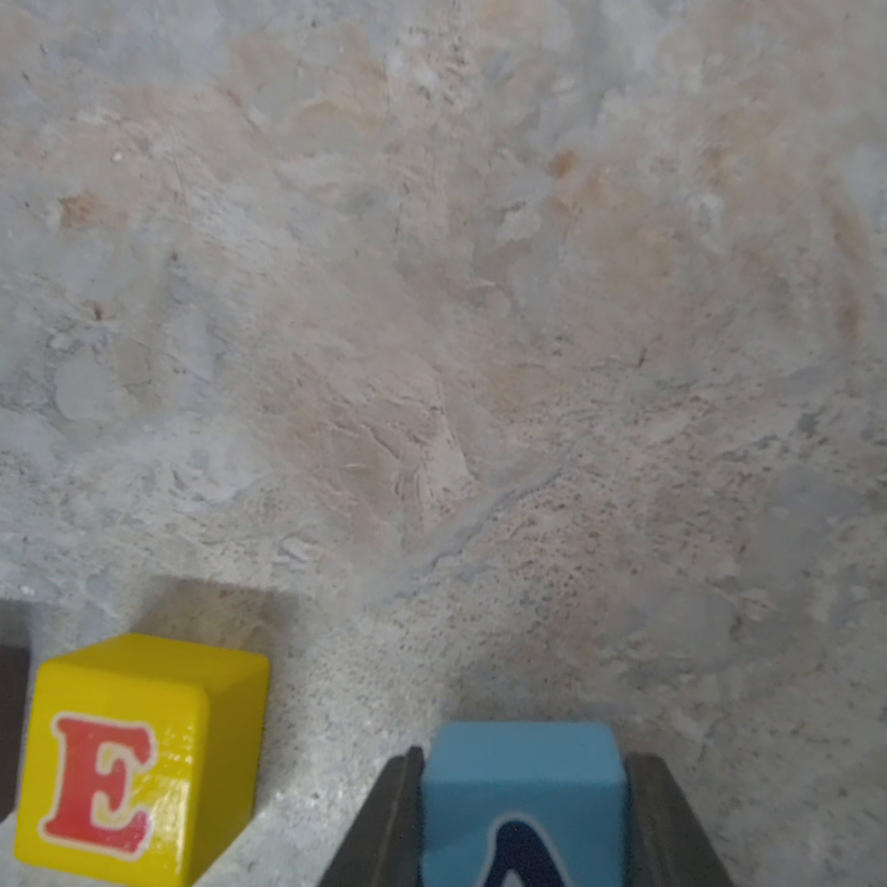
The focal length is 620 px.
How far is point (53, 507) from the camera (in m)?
0.119
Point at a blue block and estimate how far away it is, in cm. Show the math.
Position in the image: (524, 786)
Endpoints: (424, 836), (624, 836)
Size in the image = 624 − 424 = 200 px
Physical size ≈ 2.6 cm
Distance = focal length × physical size ÷ size in the image = 620 × 2.6 ÷ 200 = 8.1 cm
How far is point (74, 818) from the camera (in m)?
0.096
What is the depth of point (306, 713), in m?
0.112
